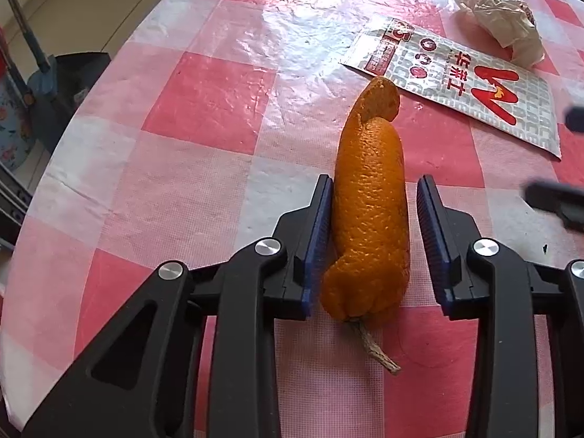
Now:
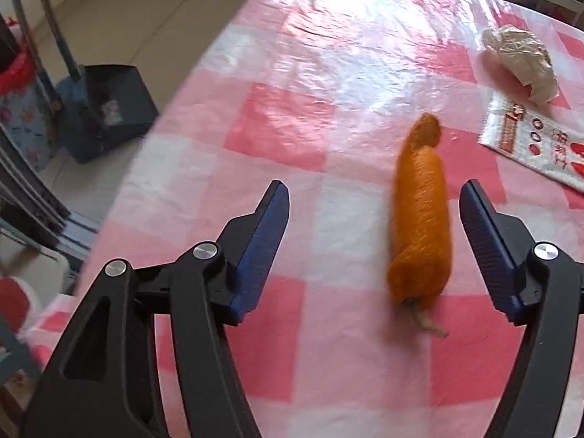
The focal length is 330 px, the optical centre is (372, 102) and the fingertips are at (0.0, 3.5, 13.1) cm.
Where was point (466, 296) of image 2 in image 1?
[430, 307]
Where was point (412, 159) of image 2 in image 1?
[358, 134]
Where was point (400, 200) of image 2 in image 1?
[340, 189]
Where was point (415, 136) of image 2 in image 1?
[363, 106]
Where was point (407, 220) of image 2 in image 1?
[347, 216]
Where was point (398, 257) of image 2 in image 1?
[335, 265]
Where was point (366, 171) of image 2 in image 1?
[306, 151]
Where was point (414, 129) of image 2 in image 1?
[362, 97]
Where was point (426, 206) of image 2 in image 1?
[373, 197]
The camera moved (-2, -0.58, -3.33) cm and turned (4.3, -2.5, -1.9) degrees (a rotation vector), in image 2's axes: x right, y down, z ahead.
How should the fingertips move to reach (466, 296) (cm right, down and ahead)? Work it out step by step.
Match in image 1: (430, 307)
Lens distortion: large, but it mostly cancels out here
Without the rotation = (430, 307) rotated by (-4.3, 2.5, 1.9) degrees = (441, 347)
Disparity in y = 347 - 296 = 51 px
Pixels from centre = 347 - 102 = 245 px
Depth = (focal length × move down - pixels from centre × move ahead) / disparity = (330 × (-0.58) - 245 × (-3.33)) / 51 = (-191.4 - (-815.85)) / 51 = 624.45 / 51 = 12.2 cm
Right of the camera ≈ 4.2 cm
Down from the camera ≈ 8.5 cm
Offset = (right, down, depth) - fingertips = (4.2, 8.5, 12.2) - (0.0, 3.5, 13.1) = (4.2, 5.0, -0.9) cm
Between the fingers? no
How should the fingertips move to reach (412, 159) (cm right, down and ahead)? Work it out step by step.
Match in image 1: (358, 134)
Lens distortion: small
Without the rotation = (358, 134) rotated by (-4.3, 2.5, 1.9) degrees = (371, 159)
Disparity in x = 371 - 412 = -41 px
Pixels from centre = 371 - 372 = -1 px
Depth = (focal length × move right - pixels from centre × move ahead) / disparity = (330 × (-2) - (-1) × (-3.33)) / (-41) = (-660 - 3.33) / (-41) = -663.33 / (-41) = 16.2 cm
Right of the camera = (x - centre x) × depth / focal length = (412 - 372) × 16.2 / 330 = 2.0 cm
Down from the camera = (y - centre y) × depth / focal length = (159 - 102) × 16.2 / 330 = 2.8 cm
Offset = (right, down, depth) - fingertips = (2.0, 2.8, 16.2) - (0.0, 3.5, 13.1) = (2.0, -0.7, 3.1) cm
Between the fingers? no
